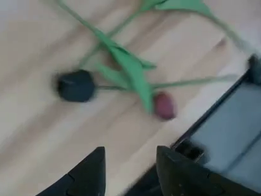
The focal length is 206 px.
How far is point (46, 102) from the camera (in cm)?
22.5
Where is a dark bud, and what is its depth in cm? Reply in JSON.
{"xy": [75, 86], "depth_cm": 20.9}
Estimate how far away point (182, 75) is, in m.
0.306
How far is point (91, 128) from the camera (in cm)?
26.1
